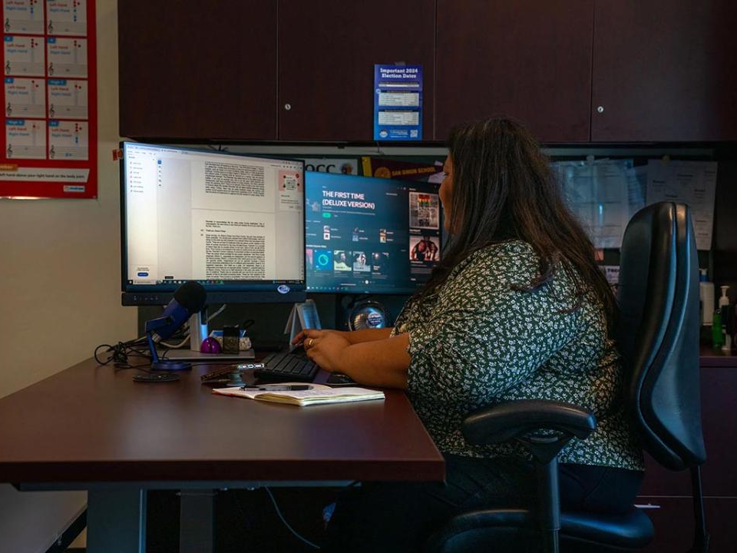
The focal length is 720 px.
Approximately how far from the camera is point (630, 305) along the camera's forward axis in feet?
4.28

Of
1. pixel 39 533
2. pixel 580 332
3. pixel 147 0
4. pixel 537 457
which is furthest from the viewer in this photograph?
pixel 147 0

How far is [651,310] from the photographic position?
1.20 m

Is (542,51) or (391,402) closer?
(391,402)

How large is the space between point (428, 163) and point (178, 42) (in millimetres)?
858

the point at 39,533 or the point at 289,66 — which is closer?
the point at 39,533

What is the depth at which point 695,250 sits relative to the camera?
48.0 inches

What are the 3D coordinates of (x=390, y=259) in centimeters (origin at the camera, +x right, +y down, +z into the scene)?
(7, -5, 222)

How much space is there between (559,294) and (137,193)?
1.08 meters

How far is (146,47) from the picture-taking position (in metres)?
2.10

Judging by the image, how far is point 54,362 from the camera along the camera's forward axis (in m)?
2.36

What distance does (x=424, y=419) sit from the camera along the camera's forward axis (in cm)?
133

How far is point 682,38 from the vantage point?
2.11 meters

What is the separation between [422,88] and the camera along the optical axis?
6.96 ft

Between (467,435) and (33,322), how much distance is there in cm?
182

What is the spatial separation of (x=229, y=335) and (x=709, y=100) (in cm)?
156

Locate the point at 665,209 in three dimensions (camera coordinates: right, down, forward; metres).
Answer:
(0.51, -0.12, 1.23)

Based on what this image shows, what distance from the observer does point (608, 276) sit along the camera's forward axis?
235 centimetres

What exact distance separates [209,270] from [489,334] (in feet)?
3.15

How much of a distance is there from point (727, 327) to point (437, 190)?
986 millimetres

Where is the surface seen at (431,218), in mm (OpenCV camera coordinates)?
(201, -184, 2268)

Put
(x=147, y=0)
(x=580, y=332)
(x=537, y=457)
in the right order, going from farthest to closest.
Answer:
(x=147, y=0)
(x=580, y=332)
(x=537, y=457)

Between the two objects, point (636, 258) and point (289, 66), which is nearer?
point (636, 258)
